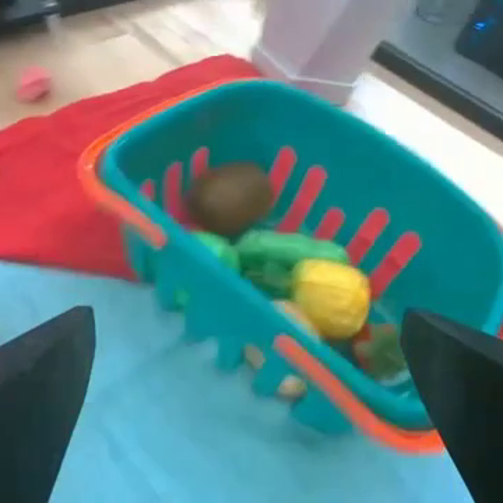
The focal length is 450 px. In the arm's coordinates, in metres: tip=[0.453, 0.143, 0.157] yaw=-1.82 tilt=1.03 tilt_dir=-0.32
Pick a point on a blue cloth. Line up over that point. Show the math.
Blue cloth: pixel (182, 439)
Where the gripper would land: (200, 476)
Gap right in the image ≈ -0.010 m
Gap up in the image ≈ 0.019 m
Image right, in the arm's axes = (cos(yaw), sin(yaw)) = (cos(-1.82), sin(-1.82)) = (-0.247, -0.969)
Image up, in the arm's axes = (-sin(yaw), cos(yaw)) = (0.969, -0.247)
Move = gap right × image right + gap up × image up = -0.010 × (-0.247, -0.969) + 0.019 × (0.969, -0.247) = (0.021, 0.005) m
New position = tip + move = (0.453, 0.143) + (0.021, 0.005) = (0.474, 0.148) m
Distance to move = √(0.021² + 0.005²) = 0.022 m
Lined up before the move (within 0.02 m)? 0.022 ≥ 0.02, so no
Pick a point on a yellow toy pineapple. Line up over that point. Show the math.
Yellow toy pineapple: pixel (331, 287)
Where the gripper would land: (200, 476)
Gap right in the image ≈ 0.075 m
Gap up in the image ≈ 0.102 m
Image right, in the arm's axes = (cos(yaw), sin(yaw)) = (cos(-1.82), sin(-1.82)) = (-0.247, -0.969)
Image up, in the arm's axes = (-sin(yaw), cos(yaw)) = (0.969, -0.247)
Move = gap right × image right + gap up × image up = 0.075 × (-0.247, -0.969) + 0.102 × (0.969, -0.247) = (0.080, -0.098) m
New position = tip + move = (0.453, 0.143) + (0.080, -0.098) = (0.533, 0.045) m
Distance to move = √(0.080² + (-0.098)²) = 0.127 m
Lined up before the move (within 0.02 m)? 0.127 ≥ 0.02, so no
